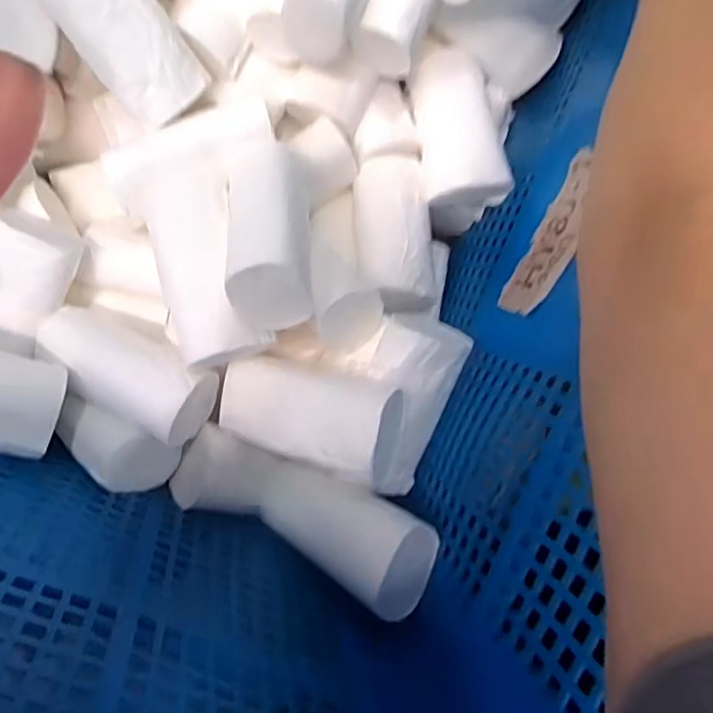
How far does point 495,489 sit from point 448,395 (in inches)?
3.58

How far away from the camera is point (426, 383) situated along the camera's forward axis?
0.429 metres

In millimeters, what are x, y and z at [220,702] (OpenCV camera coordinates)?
(-64, 159, 280)

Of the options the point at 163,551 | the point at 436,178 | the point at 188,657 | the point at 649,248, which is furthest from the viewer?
the point at 436,178

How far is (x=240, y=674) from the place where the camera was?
307 millimetres

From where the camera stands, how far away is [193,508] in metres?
0.434

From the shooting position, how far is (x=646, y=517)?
0.662ft

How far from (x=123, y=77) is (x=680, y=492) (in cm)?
41.1

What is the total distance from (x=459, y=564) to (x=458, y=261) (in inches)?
10.57

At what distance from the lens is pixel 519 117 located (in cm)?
56.3

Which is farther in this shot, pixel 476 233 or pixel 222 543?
pixel 476 233

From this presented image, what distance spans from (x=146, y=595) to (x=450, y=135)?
419mm

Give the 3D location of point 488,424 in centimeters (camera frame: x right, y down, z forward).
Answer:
(8.7, 4.4, 41.3)

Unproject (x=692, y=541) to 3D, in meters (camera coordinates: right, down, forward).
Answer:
(0.101, 0.055, 0.196)

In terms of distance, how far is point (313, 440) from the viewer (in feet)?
1.345

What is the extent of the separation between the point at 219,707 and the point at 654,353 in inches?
9.40

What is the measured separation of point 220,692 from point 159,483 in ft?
0.614

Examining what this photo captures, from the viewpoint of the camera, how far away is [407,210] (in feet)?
1.623

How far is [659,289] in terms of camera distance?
0.220 metres

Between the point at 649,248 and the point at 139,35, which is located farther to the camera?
the point at 139,35

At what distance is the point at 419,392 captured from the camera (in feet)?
1.403

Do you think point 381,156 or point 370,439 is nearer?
point 370,439

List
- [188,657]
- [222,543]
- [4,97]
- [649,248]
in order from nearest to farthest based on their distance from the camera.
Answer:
[4,97] → [649,248] → [188,657] → [222,543]
